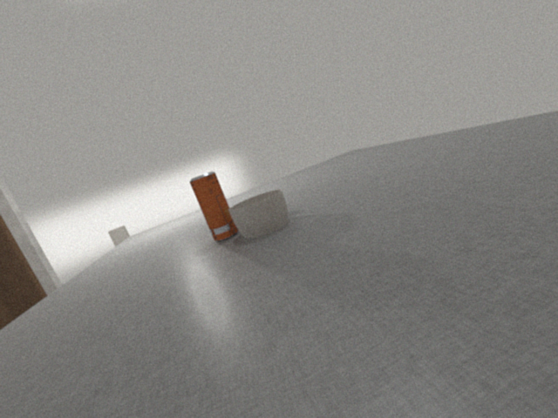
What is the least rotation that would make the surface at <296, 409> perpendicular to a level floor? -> 90 degrees
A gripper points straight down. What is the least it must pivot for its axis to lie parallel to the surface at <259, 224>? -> 9 degrees
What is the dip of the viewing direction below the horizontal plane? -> 11 degrees
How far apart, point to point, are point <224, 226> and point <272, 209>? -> 0.117 m
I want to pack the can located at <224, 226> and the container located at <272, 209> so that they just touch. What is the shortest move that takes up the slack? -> 0.013 m
